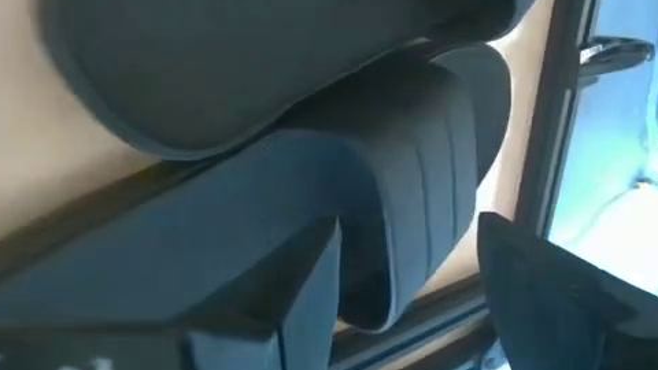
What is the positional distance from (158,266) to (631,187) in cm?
284.6

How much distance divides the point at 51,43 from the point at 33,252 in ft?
0.227

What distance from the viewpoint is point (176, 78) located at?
16.2 centimetres

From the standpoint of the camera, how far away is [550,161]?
309mm

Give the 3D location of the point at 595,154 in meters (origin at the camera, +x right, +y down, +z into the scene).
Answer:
(1.290, -0.148, 2.065)

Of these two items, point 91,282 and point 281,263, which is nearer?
point 281,263

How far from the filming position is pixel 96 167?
166 millimetres

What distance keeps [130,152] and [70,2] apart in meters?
0.054

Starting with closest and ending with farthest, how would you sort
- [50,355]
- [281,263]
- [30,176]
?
[50,355], [281,263], [30,176]

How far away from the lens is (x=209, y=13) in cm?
16.0

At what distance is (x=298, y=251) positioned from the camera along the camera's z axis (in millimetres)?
86

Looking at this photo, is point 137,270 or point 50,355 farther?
point 137,270

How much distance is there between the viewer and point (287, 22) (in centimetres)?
17.3

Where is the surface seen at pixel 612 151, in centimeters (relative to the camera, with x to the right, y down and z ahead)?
(142.5, -16.7, 214.2)

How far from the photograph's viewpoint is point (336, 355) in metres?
0.260

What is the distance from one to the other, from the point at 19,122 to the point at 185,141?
51 millimetres

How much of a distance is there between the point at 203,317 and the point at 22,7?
129 millimetres

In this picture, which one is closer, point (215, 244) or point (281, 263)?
point (281, 263)

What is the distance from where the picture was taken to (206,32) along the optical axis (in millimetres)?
162

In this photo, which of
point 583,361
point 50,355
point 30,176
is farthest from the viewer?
point 30,176

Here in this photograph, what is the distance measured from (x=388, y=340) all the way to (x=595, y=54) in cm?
23.4

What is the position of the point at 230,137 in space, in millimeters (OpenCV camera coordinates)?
(-38, -19, 179)

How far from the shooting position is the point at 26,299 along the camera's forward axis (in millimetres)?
153
